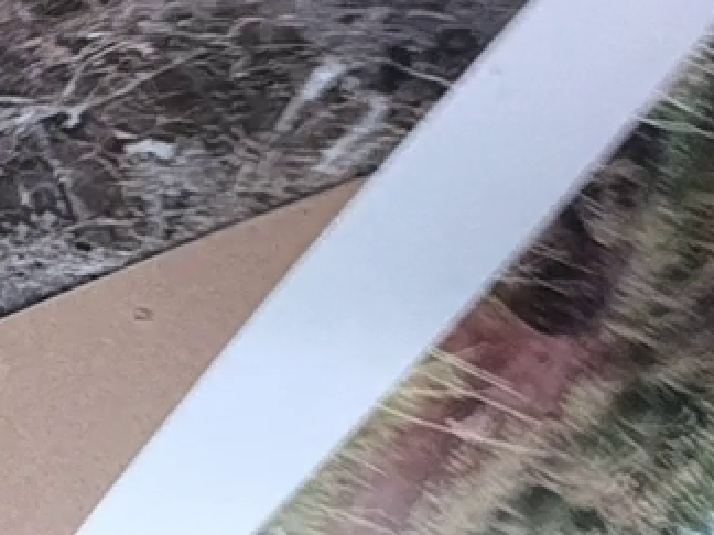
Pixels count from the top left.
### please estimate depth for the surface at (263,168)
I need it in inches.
7.5 inches

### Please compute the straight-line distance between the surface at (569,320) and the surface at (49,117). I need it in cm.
16.0 centimeters

